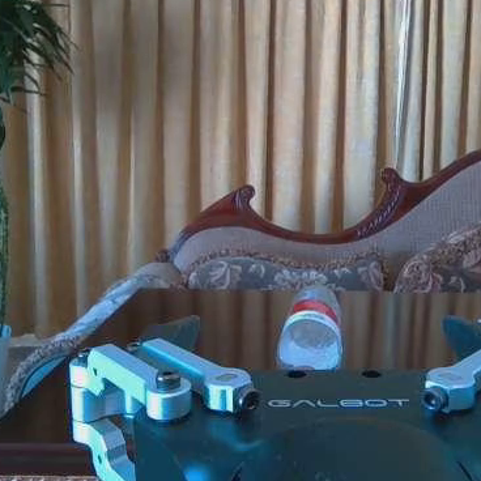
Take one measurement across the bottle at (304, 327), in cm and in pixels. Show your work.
True span ≈ 6.1 cm
Endpoints: (282, 327), (339, 327)
Span in pixels = 339 - 282 = 57 px
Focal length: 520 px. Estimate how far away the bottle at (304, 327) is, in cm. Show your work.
Distance = focal length × true span / span in pixels = 520 × 6.1 / 57 = 55.6 cm
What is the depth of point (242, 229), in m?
1.977
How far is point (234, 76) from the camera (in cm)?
247.3
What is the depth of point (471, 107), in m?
2.578
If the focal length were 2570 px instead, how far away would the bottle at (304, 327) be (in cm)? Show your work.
Distance = focal length × true span / span in pixels = 2570 × 6.1 / 57 = 275.0 cm
